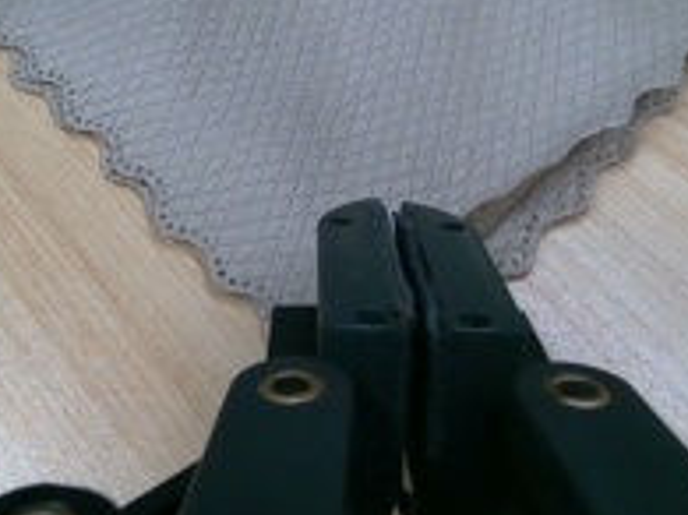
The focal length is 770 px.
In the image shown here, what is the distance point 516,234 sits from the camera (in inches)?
4.75

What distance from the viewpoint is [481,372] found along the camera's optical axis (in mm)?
72

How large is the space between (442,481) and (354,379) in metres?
0.013

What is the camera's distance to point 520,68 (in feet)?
0.444

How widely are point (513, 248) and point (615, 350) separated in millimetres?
21

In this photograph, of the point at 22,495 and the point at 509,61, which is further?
the point at 509,61

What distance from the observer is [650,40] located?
137 mm

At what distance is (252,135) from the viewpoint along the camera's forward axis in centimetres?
13.0

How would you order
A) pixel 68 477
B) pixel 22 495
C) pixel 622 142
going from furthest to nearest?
pixel 622 142
pixel 68 477
pixel 22 495

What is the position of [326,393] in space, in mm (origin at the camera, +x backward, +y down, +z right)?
(-67, 12, -2)

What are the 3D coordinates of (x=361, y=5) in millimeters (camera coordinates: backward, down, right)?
(-143, -47, 3)

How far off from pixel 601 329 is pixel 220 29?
0.085m

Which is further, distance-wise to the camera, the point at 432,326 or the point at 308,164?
the point at 308,164

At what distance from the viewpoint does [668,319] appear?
0.113 m

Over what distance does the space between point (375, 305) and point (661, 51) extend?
90mm

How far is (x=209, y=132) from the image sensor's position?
0.131m

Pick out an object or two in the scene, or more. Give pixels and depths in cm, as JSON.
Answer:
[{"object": "cloth", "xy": [375, 15], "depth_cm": 14.2}]

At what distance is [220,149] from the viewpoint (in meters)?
0.129
